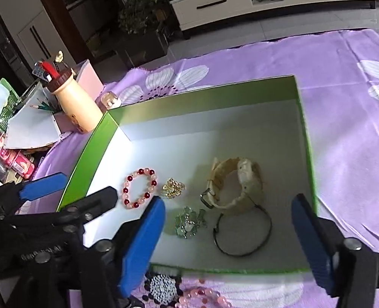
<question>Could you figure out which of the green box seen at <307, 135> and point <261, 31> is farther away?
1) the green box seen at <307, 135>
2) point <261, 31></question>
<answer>2</answer>
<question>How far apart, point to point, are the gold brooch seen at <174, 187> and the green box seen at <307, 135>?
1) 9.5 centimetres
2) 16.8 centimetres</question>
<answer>2</answer>
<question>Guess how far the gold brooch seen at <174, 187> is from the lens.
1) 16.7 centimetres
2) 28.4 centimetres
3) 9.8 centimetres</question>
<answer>2</answer>
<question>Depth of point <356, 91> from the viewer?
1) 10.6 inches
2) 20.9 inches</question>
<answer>1</answer>
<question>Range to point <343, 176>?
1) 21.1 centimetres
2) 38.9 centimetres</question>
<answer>1</answer>
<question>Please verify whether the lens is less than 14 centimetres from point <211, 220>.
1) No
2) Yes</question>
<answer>1</answer>
